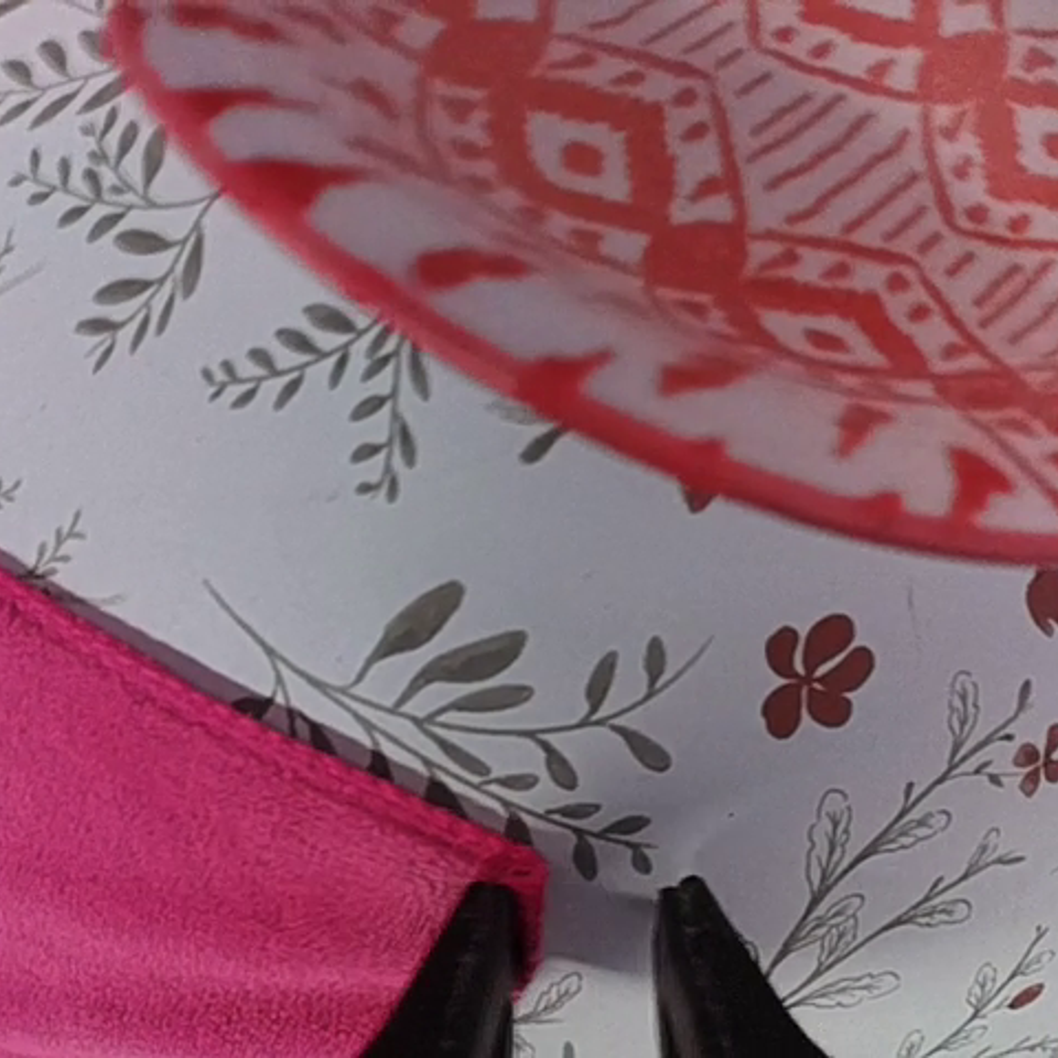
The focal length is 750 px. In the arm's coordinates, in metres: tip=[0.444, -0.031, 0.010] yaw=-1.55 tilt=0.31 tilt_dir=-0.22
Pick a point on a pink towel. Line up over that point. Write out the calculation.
Pink towel: pixel (113, 869)
Going straight down, the gripper lands at: (583, 900)
Gap right in the picture ≈ -0.069 m
Gap up in the picture ≈ 0.005 m
Picture right, in the arm's axes = (cos(yaw), sin(yaw)) = (cos(-1.55), sin(-1.55)) = (0.021, -1.000)
Picture up, in the arm's axes = (-sin(yaw), cos(yaw)) = (1.000, 0.021)
Move = gap right · picture right + gap up · picture up = -0.069 · (0.021, -1.000) + 0.005 · (1.000, 0.021) = (0.004, 0.069) m
Target = tip + move = (0.444, -0.031) + (0.004, 0.069) = (0.448, 0.038) m
Distance to move = √(0.004² + 0.069²) = 0.069 m
Lined up to begin with (within 0.02 m)? 0.069 ≥ 0.02, so no
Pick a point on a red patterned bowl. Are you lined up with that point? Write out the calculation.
Red patterned bowl: pixel (911, 274)
Going straight down, the gripper lands at: (583, 900)
Gap right in the picture ≈ 0.034 m
Gap up in the picture ≈ 0.079 m
Picture right, in the arm's axes = (cos(yaw), sin(yaw)) = (cos(-1.55), sin(-1.55)) = (0.021, -1.000)
Picture up, in the arm's axes = (-sin(yaw), cos(yaw)) = (1.000, 0.021)
Move = gap right · picture right + gap up · picture up = 0.034 · (0.021, -1.000) + 0.079 · (1.000, 0.021) = (0.080, -0.032) m
Target = tip + move = (0.444, -0.031) + (0.080, -0.032) = (0.524, -0.063) m
Distance to move = √(0.080² + (-0.032)²) = 0.086 m
Lined up (within 0.02 m)? 0.086 ≥ 0.02, so no
